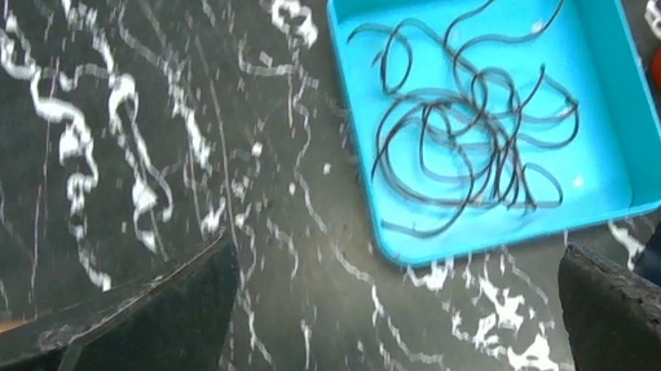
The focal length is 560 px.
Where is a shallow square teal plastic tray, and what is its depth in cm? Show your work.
Position in the image: (612, 172)
Endpoints: (353, 126), (638, 60)
Apparent size = sqrt((638 - 353)**2 + (126 - 60)**2) = 293 px
True size ~ 18.9 cm
Distance = focal length * true size / apparent size = 560 * 18.9 / 293 = 36.1 cm
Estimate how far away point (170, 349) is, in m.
0.11
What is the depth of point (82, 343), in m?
0.08
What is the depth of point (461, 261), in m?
0.37
